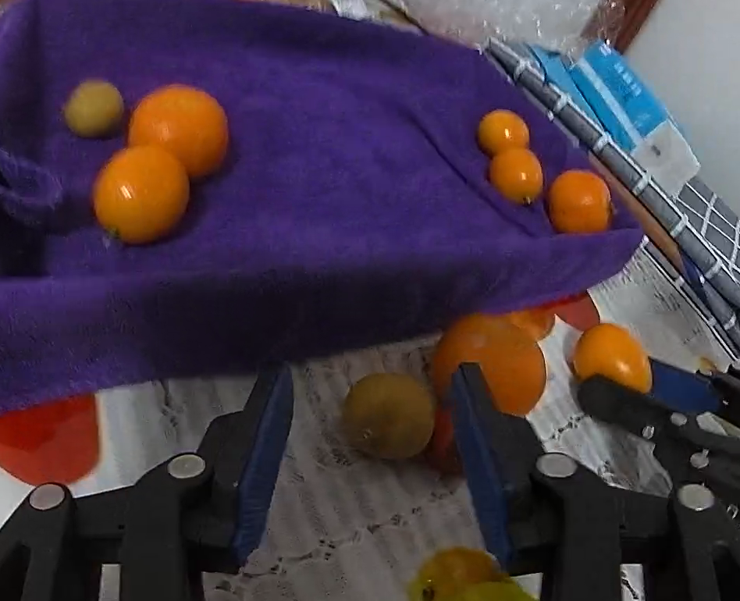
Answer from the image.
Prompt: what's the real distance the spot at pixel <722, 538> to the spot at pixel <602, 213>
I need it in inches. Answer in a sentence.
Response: The real-world distance between the spot at pixel <722, 538> and the spot at pixel <602, 213> is approximately 9.0 in.

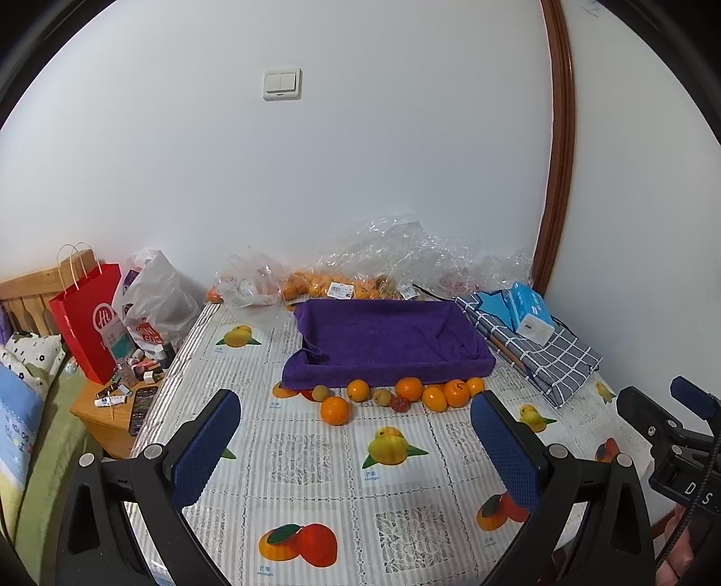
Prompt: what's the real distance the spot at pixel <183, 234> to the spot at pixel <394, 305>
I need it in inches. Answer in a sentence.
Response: The real-world distance between the spot at pixel <183, 234> and the spot at pixel <394, 305> is approximately 23.0 in.

